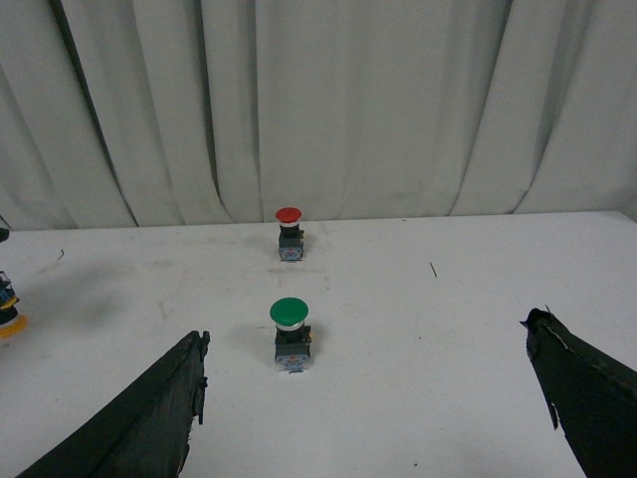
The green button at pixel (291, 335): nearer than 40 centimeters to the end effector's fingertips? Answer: yes
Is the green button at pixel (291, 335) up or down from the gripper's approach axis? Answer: down
